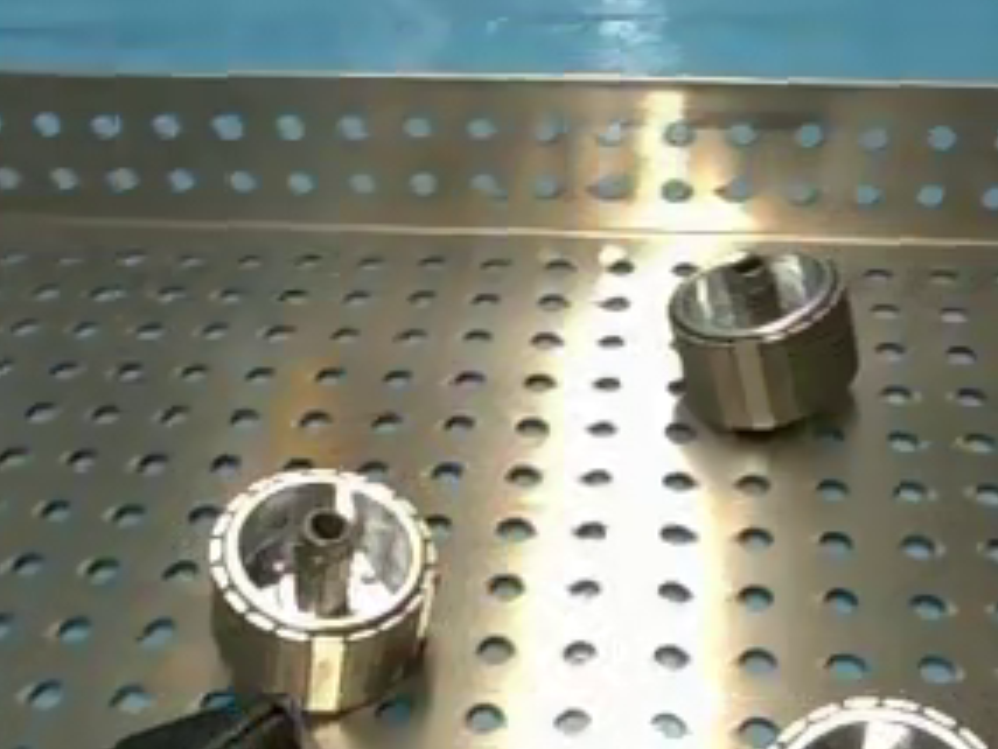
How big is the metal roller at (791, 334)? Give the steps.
True size ≈ 3.3 cm
Edge pixels: (680, 356), (852, 323)
Apparent size = √((852 − 680)² + (356 − 323)²) = 175 px
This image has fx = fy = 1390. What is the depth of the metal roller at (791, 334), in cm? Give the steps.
Distance = focal length × true size / apparent size = 1390 × 3.3 / 175 = 26.2 cm
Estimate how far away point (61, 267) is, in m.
0.316
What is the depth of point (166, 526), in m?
0.253
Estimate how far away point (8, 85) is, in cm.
31.1
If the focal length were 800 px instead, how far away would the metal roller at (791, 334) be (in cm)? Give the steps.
Distance = focal length × true size / apparent size = 800 × 3.3 / 175 = 15.1 cm
